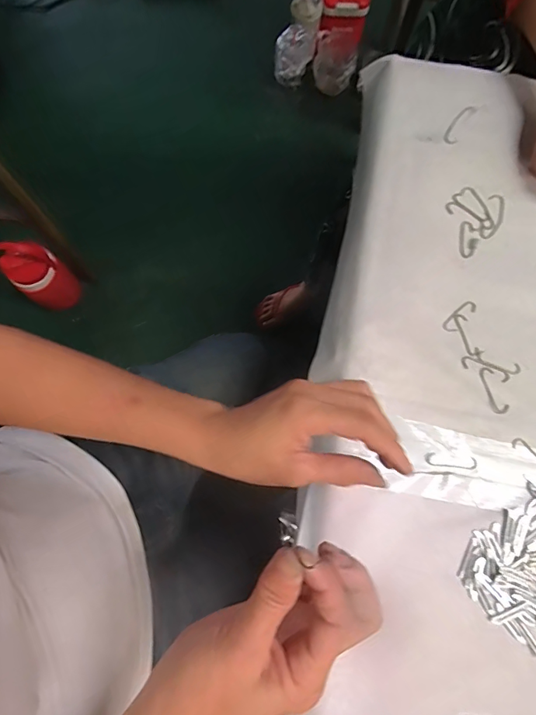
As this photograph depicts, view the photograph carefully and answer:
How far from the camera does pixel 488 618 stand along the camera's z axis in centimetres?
34.4

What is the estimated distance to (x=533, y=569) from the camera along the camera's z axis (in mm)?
353

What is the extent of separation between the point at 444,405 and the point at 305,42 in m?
1.435

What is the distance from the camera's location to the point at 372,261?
0.405m

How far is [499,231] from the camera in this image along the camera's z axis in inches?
16.78

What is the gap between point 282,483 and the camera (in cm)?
26.9

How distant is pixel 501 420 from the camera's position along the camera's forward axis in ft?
1.254

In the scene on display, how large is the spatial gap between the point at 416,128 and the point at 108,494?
1.568ft

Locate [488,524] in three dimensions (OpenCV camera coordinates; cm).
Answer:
(19.0, 14.4, 35.9)

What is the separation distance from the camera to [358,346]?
15.48 inches

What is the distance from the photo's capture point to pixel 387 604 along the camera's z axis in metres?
0.348

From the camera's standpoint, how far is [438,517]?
0.361m

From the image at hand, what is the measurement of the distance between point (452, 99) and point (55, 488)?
553mm

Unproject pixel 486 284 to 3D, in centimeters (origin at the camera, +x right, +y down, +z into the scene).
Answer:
(21.5, -7.2, 41.2)

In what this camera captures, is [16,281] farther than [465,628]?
Yes

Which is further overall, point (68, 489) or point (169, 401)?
point (68, 489)

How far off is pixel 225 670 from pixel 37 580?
18.2cm

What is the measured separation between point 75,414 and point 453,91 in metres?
0.499

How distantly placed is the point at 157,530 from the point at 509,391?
1.152 feet

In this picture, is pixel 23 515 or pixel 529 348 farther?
pixel 529 348

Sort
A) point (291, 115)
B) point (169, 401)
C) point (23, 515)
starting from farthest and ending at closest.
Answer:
point (291, 115) → point (23, 515) → point (169, 401)

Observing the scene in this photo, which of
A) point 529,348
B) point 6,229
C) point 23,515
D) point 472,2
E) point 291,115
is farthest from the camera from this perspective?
point 291,115

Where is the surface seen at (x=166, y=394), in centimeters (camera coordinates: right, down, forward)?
(-7.2, 2.6, 29.8)
